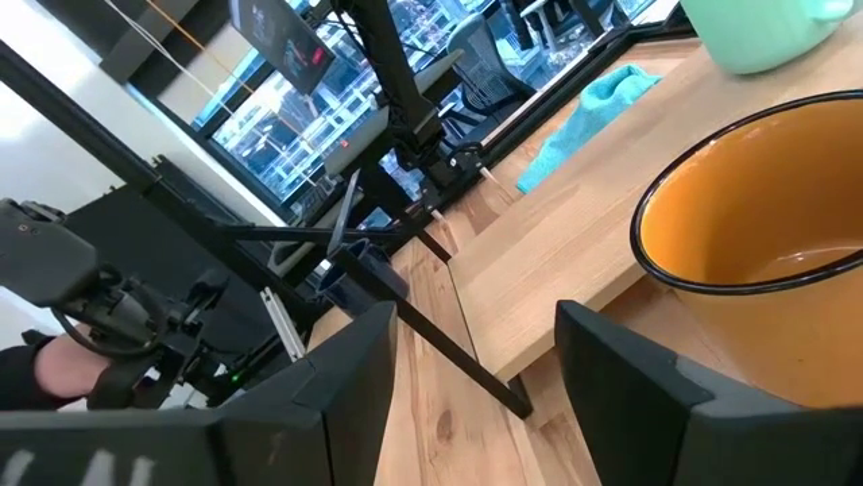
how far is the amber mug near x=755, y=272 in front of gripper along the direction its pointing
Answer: In the gripper's forward direction, the gap from the tips to the amber mug near x=755, y=272 measures 123 millimetres.
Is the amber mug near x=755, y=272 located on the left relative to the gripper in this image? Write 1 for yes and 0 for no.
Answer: 0
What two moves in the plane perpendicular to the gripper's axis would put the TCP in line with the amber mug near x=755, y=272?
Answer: The alignment correction needed for the amber mug near x=755, y=272 in gripper coordinates is 163 millimetres to the right and 42 millimetres down.
